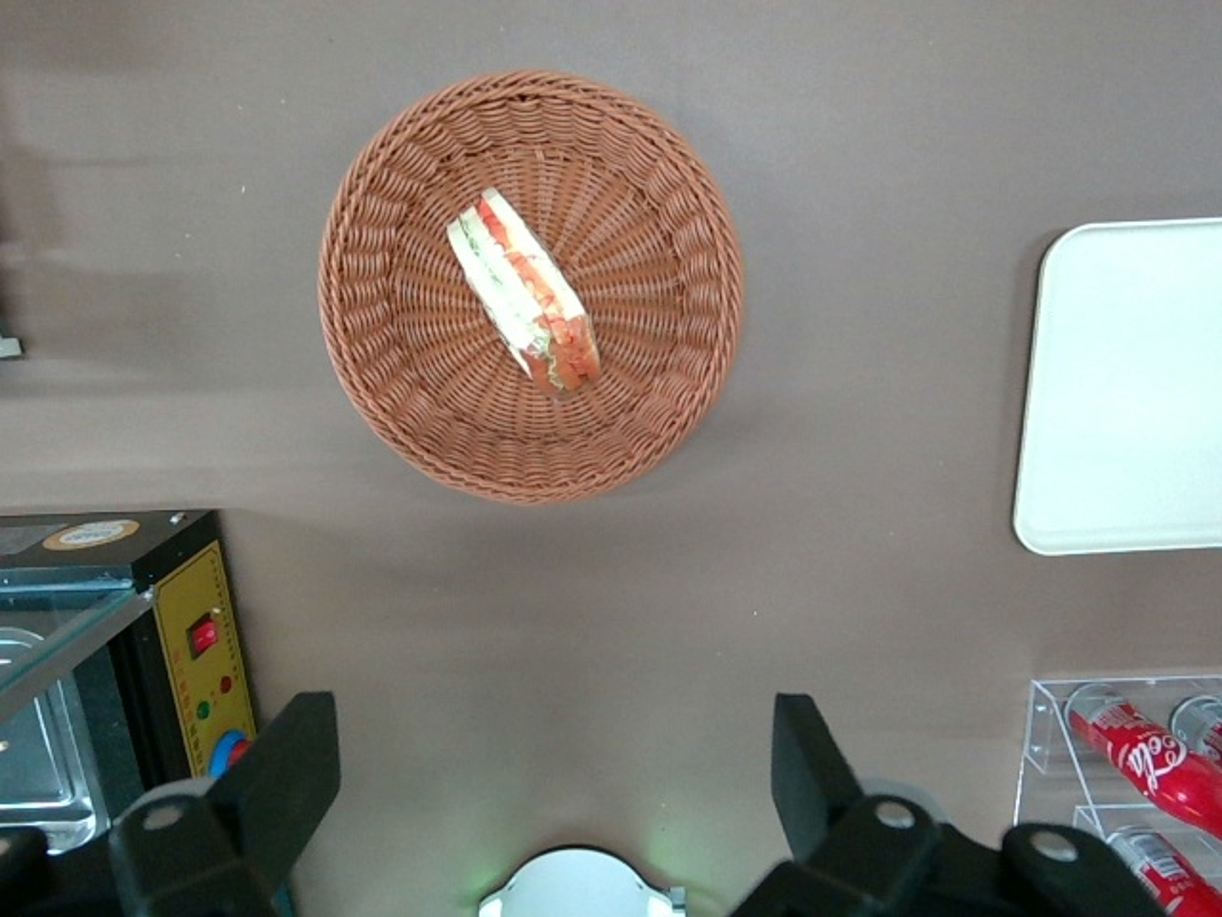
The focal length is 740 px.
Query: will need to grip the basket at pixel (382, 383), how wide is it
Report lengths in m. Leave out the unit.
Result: 0.290
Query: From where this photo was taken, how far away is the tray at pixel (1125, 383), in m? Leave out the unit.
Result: 0.583
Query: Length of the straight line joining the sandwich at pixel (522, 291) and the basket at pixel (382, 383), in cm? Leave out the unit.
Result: 14.9
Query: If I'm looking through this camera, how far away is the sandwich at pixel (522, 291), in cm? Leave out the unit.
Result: 45.8
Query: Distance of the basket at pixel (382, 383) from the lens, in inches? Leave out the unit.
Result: 21.3
